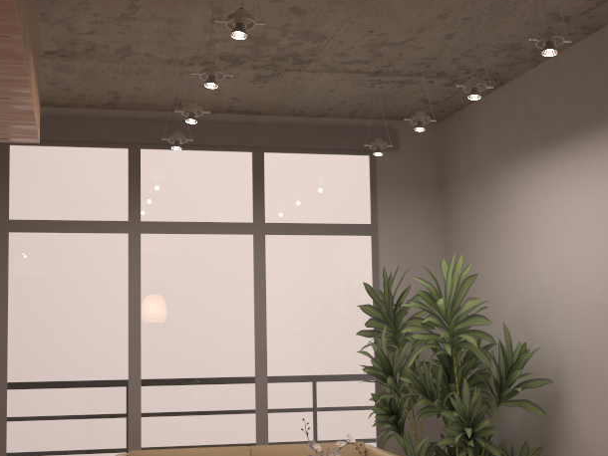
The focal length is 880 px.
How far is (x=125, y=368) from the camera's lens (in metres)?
6.83

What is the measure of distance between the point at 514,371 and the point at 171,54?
300cm

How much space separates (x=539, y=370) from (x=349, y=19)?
273cm

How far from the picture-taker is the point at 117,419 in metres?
6.77

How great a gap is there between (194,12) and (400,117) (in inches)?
118

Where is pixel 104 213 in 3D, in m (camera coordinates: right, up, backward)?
(-1.59, 0.11, -6.93)

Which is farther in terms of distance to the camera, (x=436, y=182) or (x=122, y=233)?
(x=436, y=182)

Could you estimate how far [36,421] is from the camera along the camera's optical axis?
21.7 feet

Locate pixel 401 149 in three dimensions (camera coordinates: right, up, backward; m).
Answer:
(0.83, 0.67, -7.65)

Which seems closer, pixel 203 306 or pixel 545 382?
pixel 545 382

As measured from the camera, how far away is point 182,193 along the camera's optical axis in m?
7.11

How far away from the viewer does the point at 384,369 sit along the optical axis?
651 cm

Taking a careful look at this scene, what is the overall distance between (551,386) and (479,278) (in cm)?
127

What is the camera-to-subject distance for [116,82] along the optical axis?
20.6ft

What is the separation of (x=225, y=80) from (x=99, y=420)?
279cm

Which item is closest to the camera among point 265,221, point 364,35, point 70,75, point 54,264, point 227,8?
point 227,8

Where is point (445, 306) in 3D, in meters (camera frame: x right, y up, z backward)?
(0.92, -0.51, -5.80)

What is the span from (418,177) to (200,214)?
1922 millimetres

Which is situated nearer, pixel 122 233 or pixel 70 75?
pixel 70 75

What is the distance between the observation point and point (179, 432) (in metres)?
6.88

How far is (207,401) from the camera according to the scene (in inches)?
274

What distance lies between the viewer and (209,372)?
23.0ft

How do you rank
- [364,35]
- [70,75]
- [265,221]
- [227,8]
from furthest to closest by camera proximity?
1. [265,221]
2. [70,75]
3. [364,35]
4. [227,8]
